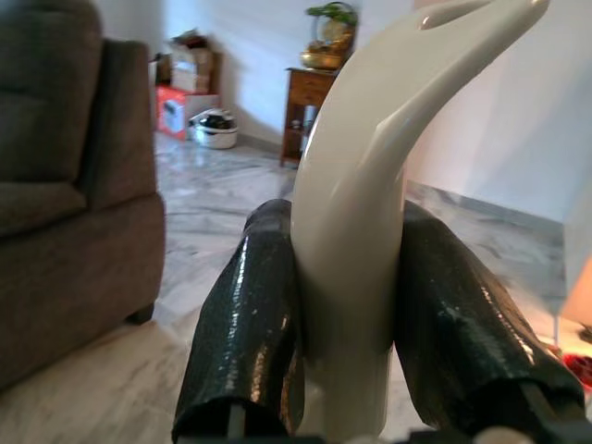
Estimate the distance between the camera and the spot at pixel column 15, row 229. In meters, please. 0.737 m.
Estimate the distance between the camera and the spot at pixel column 323, row 240. In meters, please. 0.064 m.
Estimate the distance between the camera and the spot at pixel column 63, row 168. In meters, please. 0.803 m.
Estimate the distance between the camera and the spot at pixel column 324, row 380. In meters, please. 0.079 m.
Estimate the distance between the camera and the spot at pixel column 70, row 208. In meters, please. 0.806 m.
Estimate the distance between the camera and the spot at pixel column 29, row 306. In meters, please. 0.788 m.
Please tell me the depth of the spot at pixel column 14, row 119 as seen from the camera. In meters, please. 0.765 m.
